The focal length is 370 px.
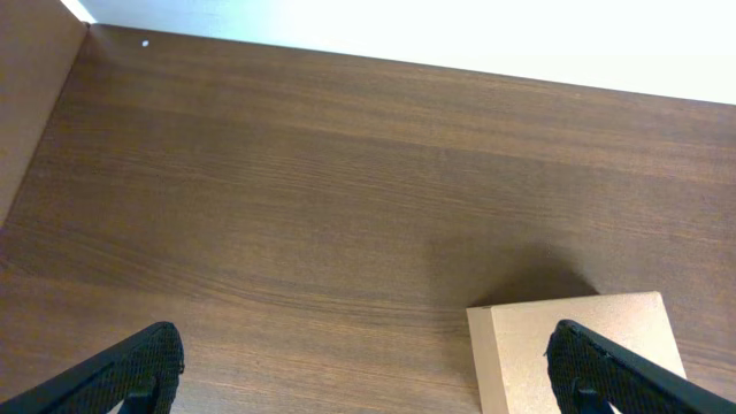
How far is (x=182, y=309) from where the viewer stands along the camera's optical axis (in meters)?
0.502

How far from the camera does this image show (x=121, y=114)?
585 millimetres

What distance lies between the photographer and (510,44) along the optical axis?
55.8cm

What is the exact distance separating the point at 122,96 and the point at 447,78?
20.79 inches

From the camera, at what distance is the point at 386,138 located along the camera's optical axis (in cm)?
58.3

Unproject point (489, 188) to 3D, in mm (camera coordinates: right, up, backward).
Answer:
(179, 31, -563)

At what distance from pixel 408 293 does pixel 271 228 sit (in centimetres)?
21.5

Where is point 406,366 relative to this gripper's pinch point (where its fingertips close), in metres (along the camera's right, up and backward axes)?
(0.048, -0.173, -0.393)

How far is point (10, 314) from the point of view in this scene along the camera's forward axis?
0.494 meters

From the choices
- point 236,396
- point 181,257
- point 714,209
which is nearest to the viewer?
point 236,396

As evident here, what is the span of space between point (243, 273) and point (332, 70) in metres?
0.351

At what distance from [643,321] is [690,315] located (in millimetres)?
181

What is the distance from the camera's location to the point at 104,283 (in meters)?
0.509

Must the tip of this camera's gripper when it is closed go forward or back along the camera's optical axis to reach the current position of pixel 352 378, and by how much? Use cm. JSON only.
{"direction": "forward", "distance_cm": 38.7}

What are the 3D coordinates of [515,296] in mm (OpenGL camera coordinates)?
(202, -122, -518)

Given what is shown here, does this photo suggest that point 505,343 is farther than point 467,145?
No

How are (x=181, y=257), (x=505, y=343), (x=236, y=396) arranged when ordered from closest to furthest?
(x=505, y=343), (x=236, y=396), (x=181, y=257)

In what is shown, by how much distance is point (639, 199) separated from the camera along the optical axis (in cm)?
56.4

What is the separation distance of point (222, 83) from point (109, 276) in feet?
1.096

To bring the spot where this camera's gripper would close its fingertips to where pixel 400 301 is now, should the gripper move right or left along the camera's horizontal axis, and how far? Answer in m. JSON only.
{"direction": "right", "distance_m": 0.042}

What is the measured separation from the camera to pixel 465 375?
1.599 feet

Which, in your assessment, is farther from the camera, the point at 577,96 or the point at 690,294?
the point at 577,96

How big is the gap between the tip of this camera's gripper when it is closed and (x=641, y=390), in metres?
0.057

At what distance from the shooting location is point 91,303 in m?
0.501

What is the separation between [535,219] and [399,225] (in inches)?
7.94

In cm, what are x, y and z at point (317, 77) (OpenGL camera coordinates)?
(-8.7, 21.5, -61.2)
